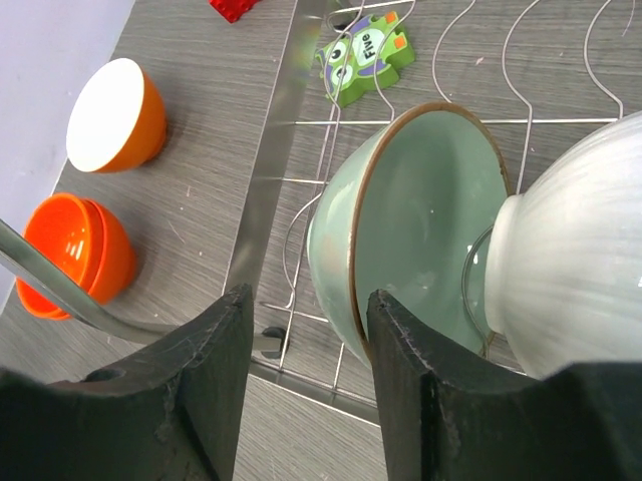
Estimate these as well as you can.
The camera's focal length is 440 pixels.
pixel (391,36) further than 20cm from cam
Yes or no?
Yes
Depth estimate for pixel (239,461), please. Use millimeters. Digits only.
313
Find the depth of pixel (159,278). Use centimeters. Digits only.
40.3
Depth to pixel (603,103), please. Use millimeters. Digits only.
247
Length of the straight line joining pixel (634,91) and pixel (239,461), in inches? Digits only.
13.6
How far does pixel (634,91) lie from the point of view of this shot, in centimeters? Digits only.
24.0
